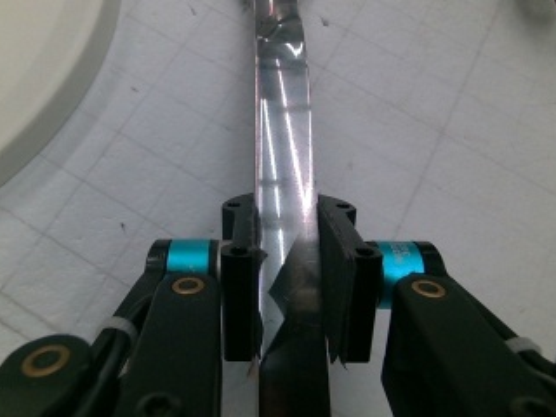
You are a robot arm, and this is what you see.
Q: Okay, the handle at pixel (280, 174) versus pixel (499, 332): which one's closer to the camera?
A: Pixel (499, 332) is closer to the camera.
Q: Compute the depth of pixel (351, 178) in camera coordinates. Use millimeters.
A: About 128 millimeters.
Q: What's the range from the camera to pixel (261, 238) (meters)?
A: It's 0.090 meters away.
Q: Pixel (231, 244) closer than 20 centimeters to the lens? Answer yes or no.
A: yes
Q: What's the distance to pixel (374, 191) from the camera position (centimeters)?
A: Its depth is about 12.9 centimeters.
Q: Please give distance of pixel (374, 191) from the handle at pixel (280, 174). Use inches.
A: approx 1.8 inches
